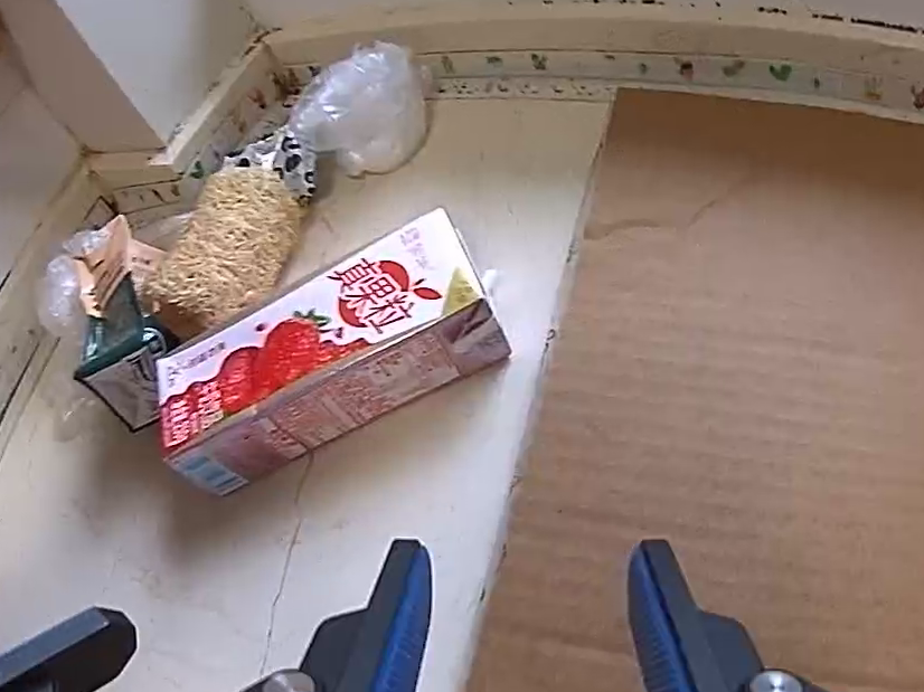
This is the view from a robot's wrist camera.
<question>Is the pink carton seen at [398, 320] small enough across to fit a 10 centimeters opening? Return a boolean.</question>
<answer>true</answer>
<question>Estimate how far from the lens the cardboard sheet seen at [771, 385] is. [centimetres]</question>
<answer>21.6 centimeters</answer>
